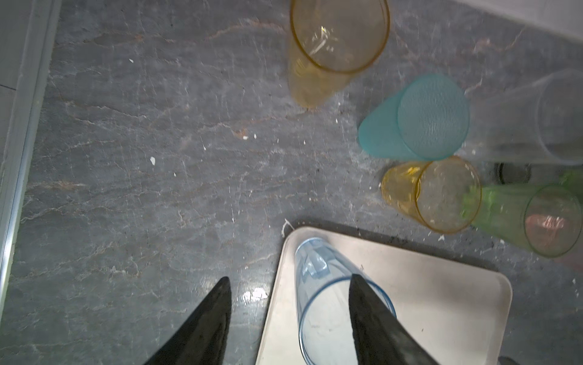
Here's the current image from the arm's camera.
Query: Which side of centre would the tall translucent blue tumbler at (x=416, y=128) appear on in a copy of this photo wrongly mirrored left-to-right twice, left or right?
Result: right
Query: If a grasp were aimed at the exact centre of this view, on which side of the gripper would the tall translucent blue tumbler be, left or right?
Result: right
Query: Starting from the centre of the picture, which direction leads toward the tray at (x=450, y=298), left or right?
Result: right
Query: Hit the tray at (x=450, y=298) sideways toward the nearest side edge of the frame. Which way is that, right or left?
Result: right
